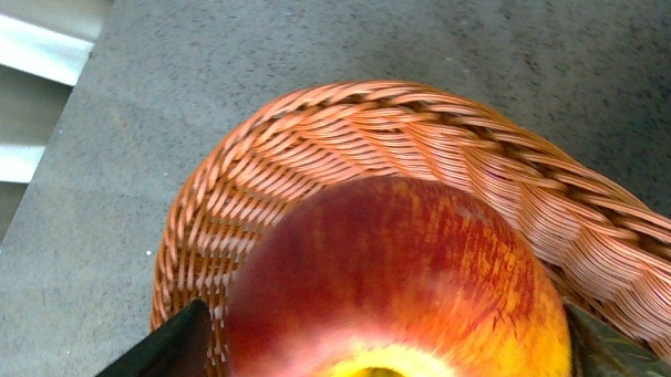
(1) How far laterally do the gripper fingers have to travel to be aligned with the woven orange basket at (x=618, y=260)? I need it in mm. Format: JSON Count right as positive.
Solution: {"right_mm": 85}
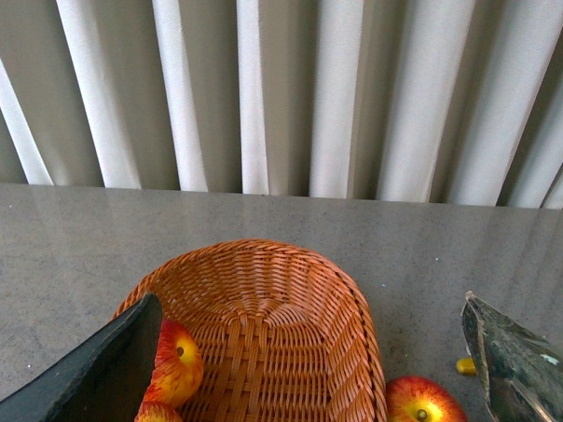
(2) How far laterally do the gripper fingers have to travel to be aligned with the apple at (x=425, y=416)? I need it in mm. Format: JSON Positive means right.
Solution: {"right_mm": 102}
